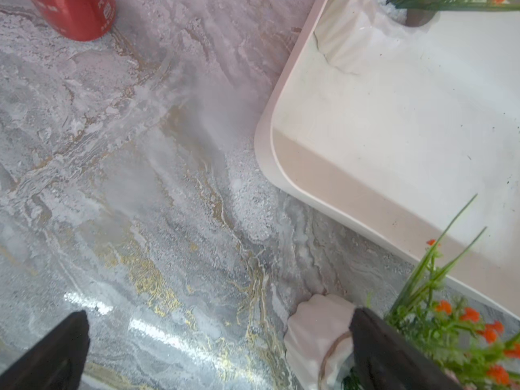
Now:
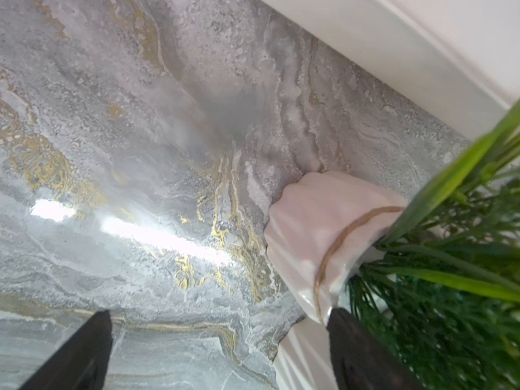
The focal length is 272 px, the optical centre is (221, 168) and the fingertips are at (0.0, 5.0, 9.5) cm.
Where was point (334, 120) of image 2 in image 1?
[332, 258]
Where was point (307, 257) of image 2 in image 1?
[313, 358]
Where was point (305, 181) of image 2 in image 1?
[312, 301]
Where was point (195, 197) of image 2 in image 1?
[236, 306]
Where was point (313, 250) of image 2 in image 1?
[317, 353]
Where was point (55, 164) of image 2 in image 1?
[154, 277]
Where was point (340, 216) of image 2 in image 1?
[333, 330]
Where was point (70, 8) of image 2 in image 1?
[178, 191]
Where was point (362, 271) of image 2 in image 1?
[351, 373]
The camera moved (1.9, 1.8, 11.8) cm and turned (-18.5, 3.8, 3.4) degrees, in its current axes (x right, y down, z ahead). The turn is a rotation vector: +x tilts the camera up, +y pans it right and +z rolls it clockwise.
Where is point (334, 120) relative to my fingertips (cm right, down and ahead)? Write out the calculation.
Same point in image 1: (332, 258)
Lens distortion: small, but non-square pixels can throw off triangulation
Estimated depth ≈ 20.6 cm
Right of the camera ≈ 8.6 cm
Down from the camera ≈ -3.4 cm
Offset = (right, down, depth) - fingertips = (8.6, -3.4, 20.6) - (0.0, 5.0, 9.5) = (8.6, -8.4, 11.1) cm
Between the fingers? no
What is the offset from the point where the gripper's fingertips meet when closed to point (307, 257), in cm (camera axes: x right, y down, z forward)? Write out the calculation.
Same point in image 1: (313, 358)
Lens distortion: small
With the camera's turn undone = (313, 358) rotated by (18.5, -3.8, -3.4) degrees = (289, 242)
Parallax in x = 289 - 307 = -18 px
Pixels from centre = 289 - 221 = 68 px
Depth = (focal length · move right - pixels from centre · move ahead) / parallax = (272 · 1.9 - 68 · 11.8) / (-18) = (516.8 - 802.4) / (-18) = -285.6 / (-18) = 15.9 cm
Right of the camera ≈ 5.0 cm
Down from the camera ≈ 4.9 cm
Offset = (right, down, depth) - fingertips = (5.0, 4.9, 15.9) - (0.0, 5.0, 9.5) = (5.0, -0.1, 6.4) cm
Between the fingers? no
